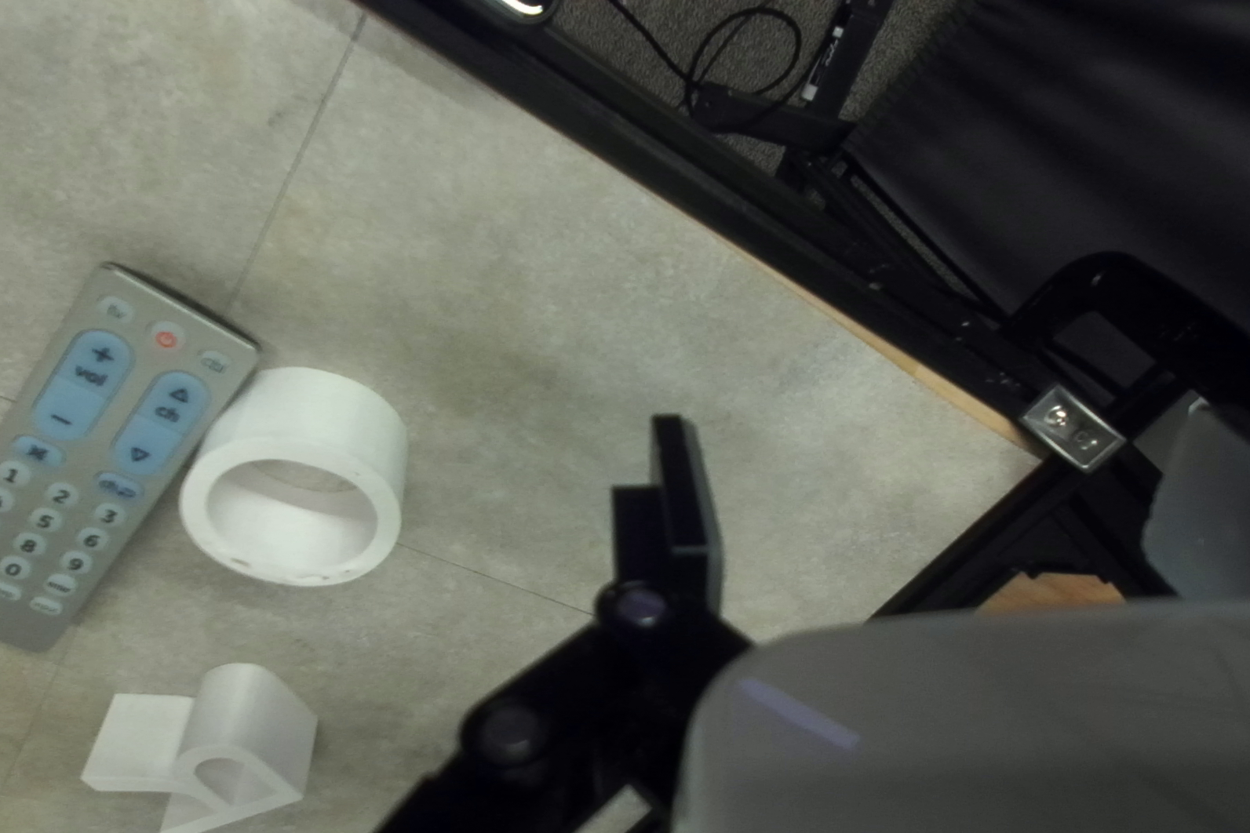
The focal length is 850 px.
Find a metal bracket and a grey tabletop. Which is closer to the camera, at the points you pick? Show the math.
Metal bracket: pixel (1074, 428), depth ≈ 32.1 cm
Grey tabletop: pixel (501, 282), depth ≈ 26.7 cm
Compare the depths: 26.7 < 32.1
Closer: grey tabletop
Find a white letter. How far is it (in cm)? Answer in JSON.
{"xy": [265, 729], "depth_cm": 34.2}
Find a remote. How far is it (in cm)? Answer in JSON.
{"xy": [25, 525], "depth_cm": 27.0}
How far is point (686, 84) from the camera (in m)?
1.084
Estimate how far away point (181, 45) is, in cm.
21.6
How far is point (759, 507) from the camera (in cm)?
33.9
